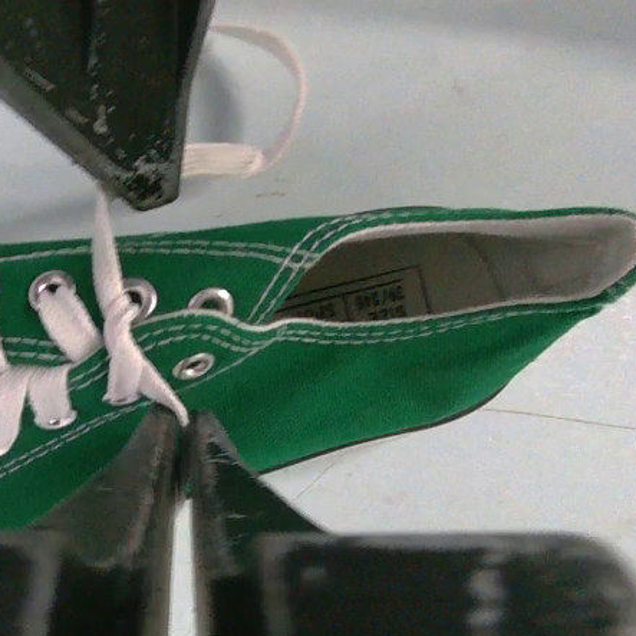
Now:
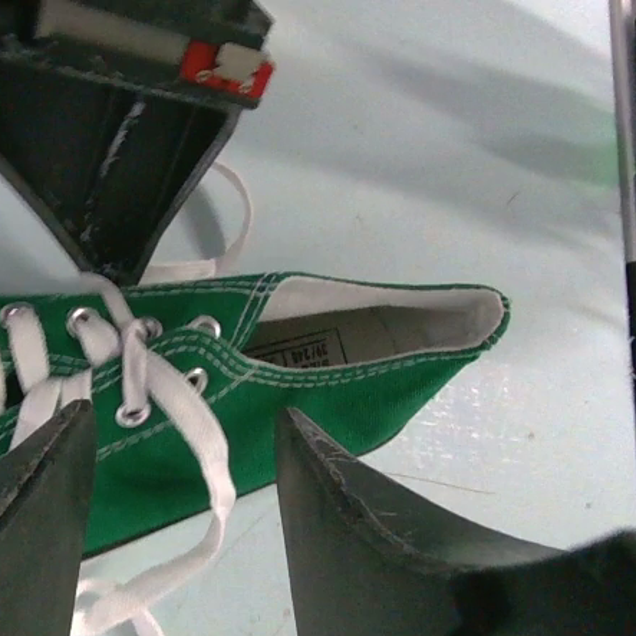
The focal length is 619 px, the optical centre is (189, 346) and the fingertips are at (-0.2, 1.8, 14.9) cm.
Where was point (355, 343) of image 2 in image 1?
[441, 283]
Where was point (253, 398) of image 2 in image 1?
[282, 359]
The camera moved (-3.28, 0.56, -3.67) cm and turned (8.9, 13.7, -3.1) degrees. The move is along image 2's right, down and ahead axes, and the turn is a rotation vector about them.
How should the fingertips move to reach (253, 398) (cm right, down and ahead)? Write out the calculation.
Match in image 1: (282, 359)
Lens distortion: small
Corrected for the turn = (282, 359) rotated by (-8.9, -13.7, 3.1) degrees = (130, 457)
Disparity in x = 130 − 253 = -123 px
Pixels from centre = 130 − 189 = -59 px
Depth = (focal length × move right − pixels from centre × move ahead) / disparity = (619 × (-3.28) − (-59) × (-3.67)) / (-123) = (-2030.32 − 216.53) / (-123) = -2246.85 / (-123) = 18.3 cm
Right of the camera = (x − centre x) × depth / focal length = (253 − 189) × 18.3 / 619 = 1.9 cm
Down from the camera = (y − centre y) × depth / focal length = (398 − 346) × 18.3 / 619 = 1.5 cm
Offset = (right, down, depth) − fingertips = (1.9, 1.5, 18.3) − (-0.2, 1.8, 14.9) = (2.1, -0.3, 3.4) cm
Between the fingers? no
